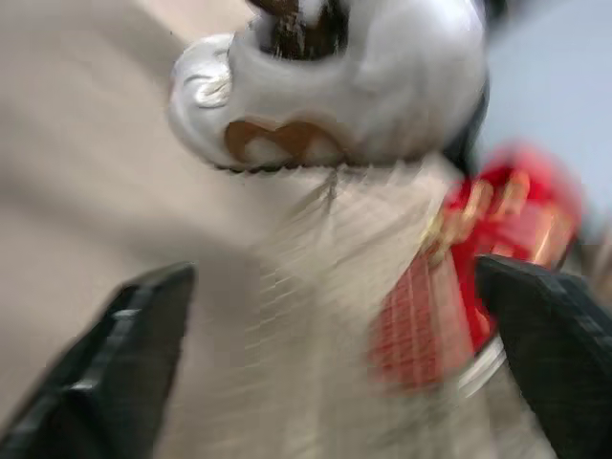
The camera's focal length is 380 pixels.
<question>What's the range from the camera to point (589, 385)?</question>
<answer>6.2 cm.</answer>
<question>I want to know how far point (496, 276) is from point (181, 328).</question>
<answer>7.7 cm.</answer>
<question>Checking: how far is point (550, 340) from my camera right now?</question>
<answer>7.1 cm.</answer>
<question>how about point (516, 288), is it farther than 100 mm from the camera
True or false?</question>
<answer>False.</answer>
